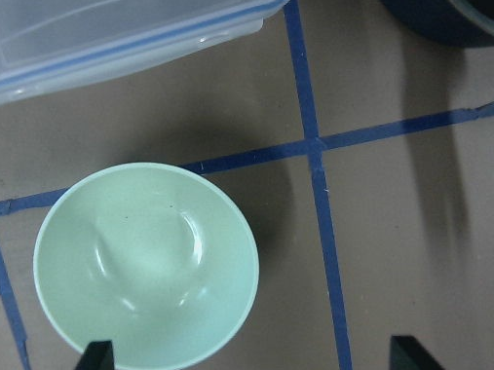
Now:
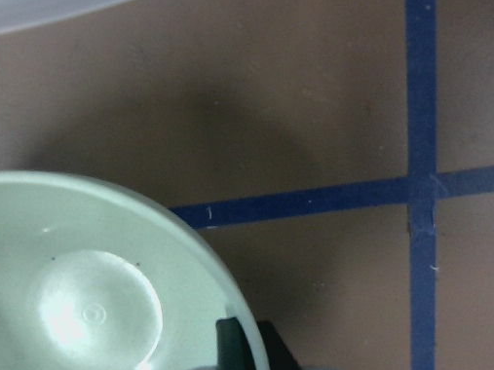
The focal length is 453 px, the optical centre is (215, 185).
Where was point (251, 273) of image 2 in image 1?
hidden
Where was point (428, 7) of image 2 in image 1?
[302, 54]
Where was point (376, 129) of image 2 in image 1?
[284, 116]
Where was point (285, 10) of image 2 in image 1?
[232, 59]
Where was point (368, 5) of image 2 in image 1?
[273, 55]
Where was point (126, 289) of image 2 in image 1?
[159, 213]
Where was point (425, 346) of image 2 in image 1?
[328, 237]
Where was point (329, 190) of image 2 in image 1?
[264, 150]
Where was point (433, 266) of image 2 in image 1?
[325, 189]
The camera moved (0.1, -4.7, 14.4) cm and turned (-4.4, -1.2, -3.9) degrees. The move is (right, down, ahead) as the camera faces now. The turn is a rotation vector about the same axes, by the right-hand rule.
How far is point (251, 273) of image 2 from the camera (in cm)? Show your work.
Same point in image 1: hidden, so can't triangulate
Estimated depth ≈ 17.6 cm
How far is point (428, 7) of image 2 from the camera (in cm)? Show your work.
Same point in image 1: (302, 54)
Lens distortion: small
Corrected for the turn = (302, 54) rotated by (4.4, 1.2, 3.9) degrees = (324, 22)
Parallax in x = 324 − 428 = -104 px
Pixels from centre = 324 − 215 = 109 px
Depth = (focal length × move right − pixels from centre × move ahead) ÷ parallax = (453 × 0.1 − 109 × 14.4) ÷ (-104) = (45.3 − 1569.6) ÷ (-104) = -1524.3 ÷ (-104) = 14.7 cm
